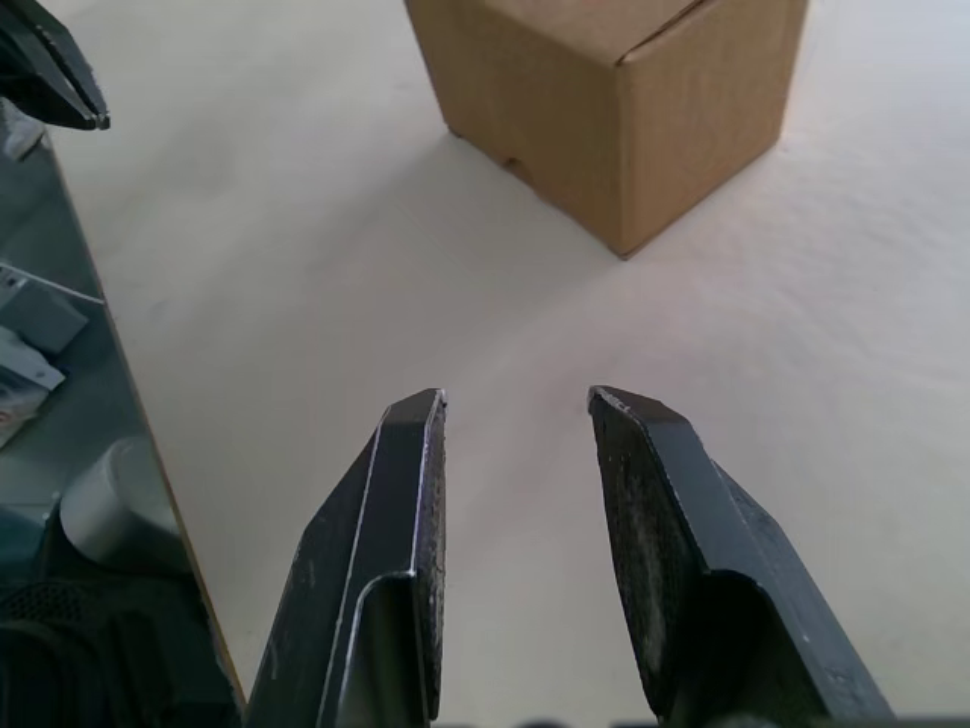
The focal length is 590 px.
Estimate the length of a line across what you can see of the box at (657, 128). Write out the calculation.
Actual size ≈ 13.1 cm
Endpoints: (450, 128), (779, 128)
Apparent size = 779 - 450 = 329 px
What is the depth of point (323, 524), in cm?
6.7
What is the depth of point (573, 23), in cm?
16.4
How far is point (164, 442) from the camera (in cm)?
23.4
